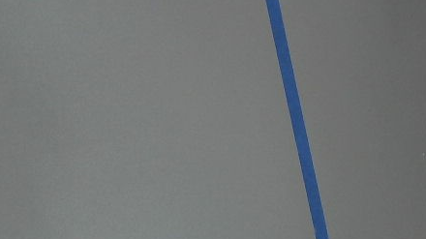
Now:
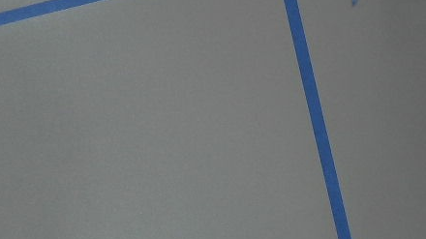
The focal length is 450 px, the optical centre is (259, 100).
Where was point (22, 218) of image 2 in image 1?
out of view
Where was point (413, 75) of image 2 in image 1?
[385, 45]
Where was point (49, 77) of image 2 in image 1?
[23, 41]
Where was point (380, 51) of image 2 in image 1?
[352, 21]
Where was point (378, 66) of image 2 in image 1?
[350, 35]
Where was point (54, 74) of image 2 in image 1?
[28, 39]
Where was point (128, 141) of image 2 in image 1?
[101, 107]
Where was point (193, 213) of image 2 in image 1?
[166, 178]
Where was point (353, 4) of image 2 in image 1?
out of view
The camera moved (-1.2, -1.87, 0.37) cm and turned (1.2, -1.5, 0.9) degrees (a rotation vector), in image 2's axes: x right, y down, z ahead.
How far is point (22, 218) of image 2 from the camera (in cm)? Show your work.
In image 1: out of view, so can't triangulate
Depth by eye ~ 37.2 cm
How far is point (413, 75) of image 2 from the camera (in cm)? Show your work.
In image 1: (385, 45)
Lens distortion: small
Corrected for the turn = (385, 45) rotated by (-1.2, 1.5, -0.9) degrees = (397, 52)
Shift in y = 52 - 75 = -23 px
Pixels from centre = 52 - 100 = -48 px
Depth = (focal length * move down - pixels from centre * move ahead) / shift = (450 * (-1.87) - (-48) * 0.37) / (-23) = (-841.5 - (-17.76)) / (-23) = -823.74 / (-23) = 35.8 cm
